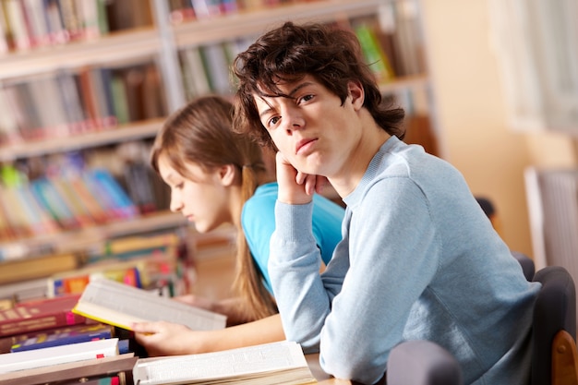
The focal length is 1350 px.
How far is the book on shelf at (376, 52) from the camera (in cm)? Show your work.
Edges: (359, 24), (388, 80)
Real size ~ 25.3 cm
Size in the image = sqrt((388 - 359)**2 + (80 - 24)**2) = 63 px
Depth = focal length * real size / size in the image = 1350 * 25.3 / 63 = 542.1 cm
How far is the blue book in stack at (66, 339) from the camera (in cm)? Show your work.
Edges: (11, 344), (112, 329)
Real size ~ 19.0 cm
Size in the image = sqrt((112 - 11)**2 + (344 - 329)**2) = 102 px
Depth = focal length * real size / size in the image = 1350 * 19.0 / 102 = 251.5 cm
